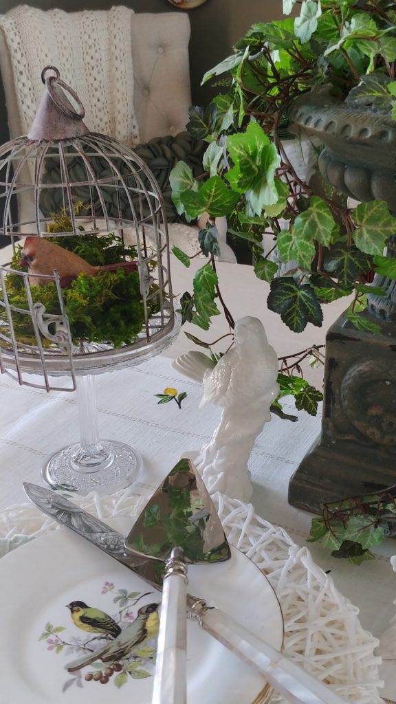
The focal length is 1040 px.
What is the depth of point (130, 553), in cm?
76.4
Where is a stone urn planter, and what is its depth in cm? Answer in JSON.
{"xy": [348, 346], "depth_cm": 86.2}
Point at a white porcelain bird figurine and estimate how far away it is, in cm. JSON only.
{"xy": [236, 405], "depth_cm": 89.5}
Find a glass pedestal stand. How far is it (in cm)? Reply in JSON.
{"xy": [91, 452], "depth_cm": 99.0}
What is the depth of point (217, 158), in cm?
83.7
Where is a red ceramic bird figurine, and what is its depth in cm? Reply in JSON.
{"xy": [60, 262], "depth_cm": 95.4}
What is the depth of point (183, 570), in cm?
73.2
